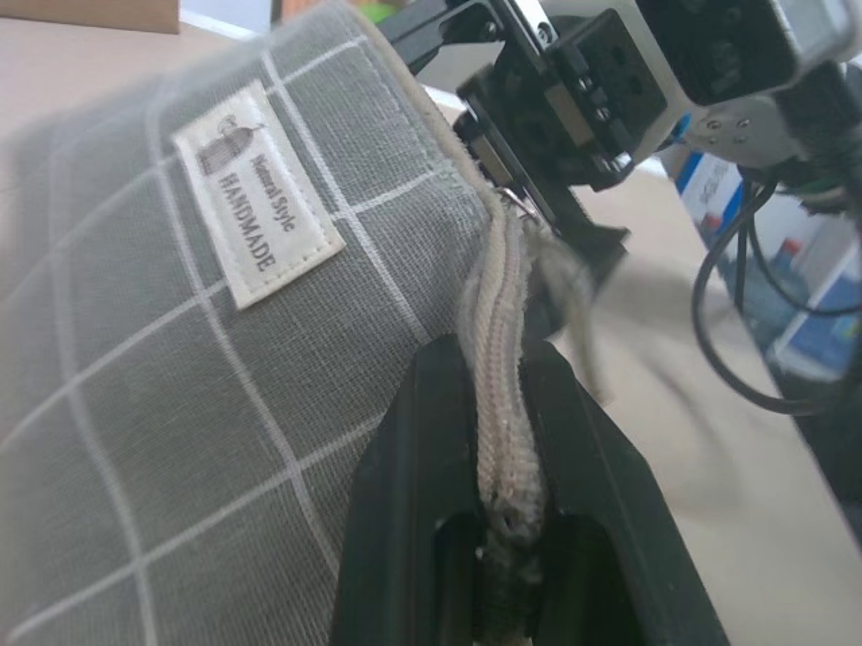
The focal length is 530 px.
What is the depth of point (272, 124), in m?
0.120
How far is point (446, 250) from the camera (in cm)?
10.0
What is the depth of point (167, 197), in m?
0.121
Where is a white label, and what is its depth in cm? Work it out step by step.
Position in the image: (257, 195)
Opposite edges: (204, 218), (302, 167)
Span in the image = √((302 - 204)² + (218 - 167)²) = 110 px
Physical span ≈ 2.4 cm
Depth = focal length × physical span / span in the image = 530 × 2.4 / 110 = 11.6 cm
